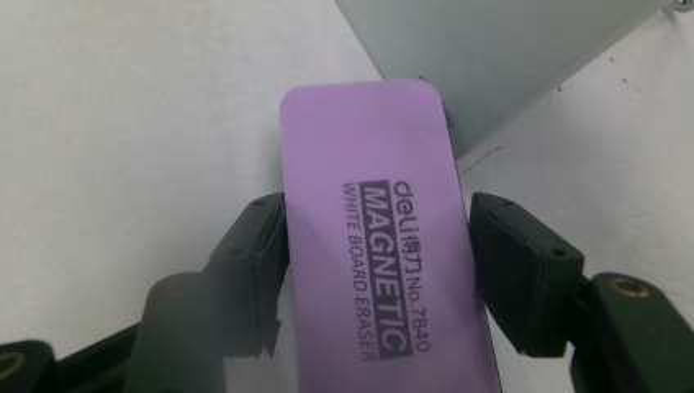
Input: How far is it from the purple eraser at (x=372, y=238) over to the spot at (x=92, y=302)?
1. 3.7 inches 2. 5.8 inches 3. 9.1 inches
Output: 1. 3.7 inches
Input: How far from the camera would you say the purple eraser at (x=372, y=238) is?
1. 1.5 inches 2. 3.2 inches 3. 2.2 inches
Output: 2. 3.2 inches
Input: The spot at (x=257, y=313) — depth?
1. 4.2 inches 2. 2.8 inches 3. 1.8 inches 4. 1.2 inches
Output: 2. 2.8 inches
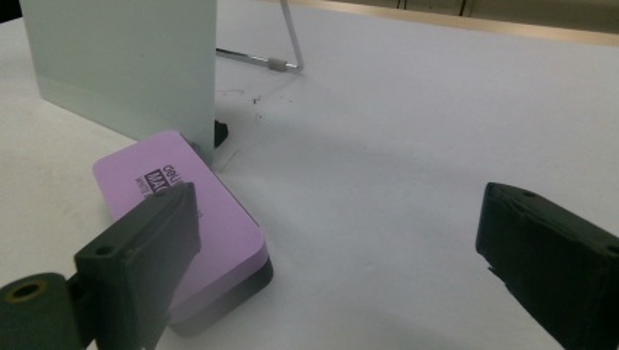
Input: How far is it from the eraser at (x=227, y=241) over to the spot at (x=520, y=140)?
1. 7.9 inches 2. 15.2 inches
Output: 1. 7.9 inches
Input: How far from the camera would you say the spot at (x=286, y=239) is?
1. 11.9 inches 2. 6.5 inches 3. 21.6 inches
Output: 2. 6.5 inches
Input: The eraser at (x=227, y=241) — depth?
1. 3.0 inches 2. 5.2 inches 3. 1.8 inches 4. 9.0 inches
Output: 2. 5.2 inches
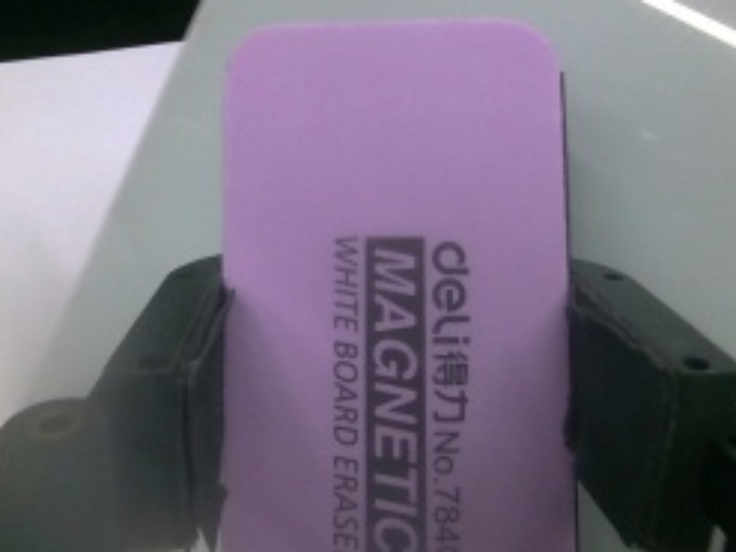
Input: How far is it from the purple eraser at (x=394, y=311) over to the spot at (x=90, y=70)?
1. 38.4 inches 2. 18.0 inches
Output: 2. 18.0 inches
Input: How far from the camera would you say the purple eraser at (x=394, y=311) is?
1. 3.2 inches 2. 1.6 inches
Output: 1. 3.2 inches
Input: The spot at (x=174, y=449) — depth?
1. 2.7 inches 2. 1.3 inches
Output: 1. 2.7 inches
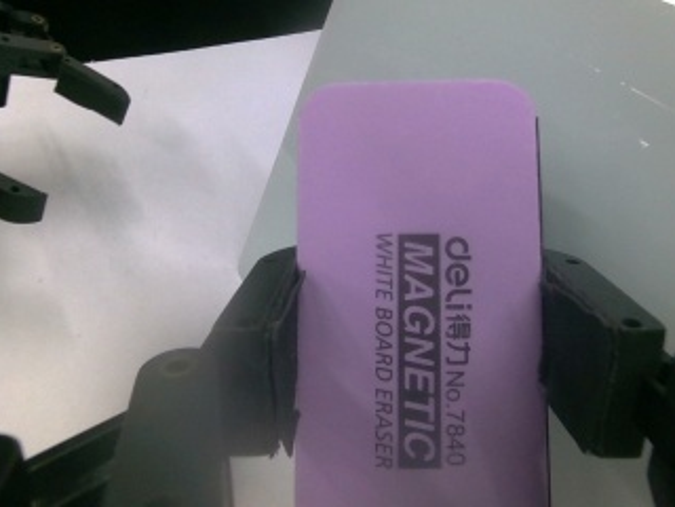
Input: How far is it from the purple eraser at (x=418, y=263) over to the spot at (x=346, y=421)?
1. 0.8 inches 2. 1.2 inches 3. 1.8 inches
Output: 2. 1.2 inches
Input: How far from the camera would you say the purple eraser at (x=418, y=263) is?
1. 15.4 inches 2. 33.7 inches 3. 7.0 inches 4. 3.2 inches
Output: 4. 3.2 inches
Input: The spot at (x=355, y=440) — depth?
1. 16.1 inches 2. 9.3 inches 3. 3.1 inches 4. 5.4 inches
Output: 3. 3.1 inches
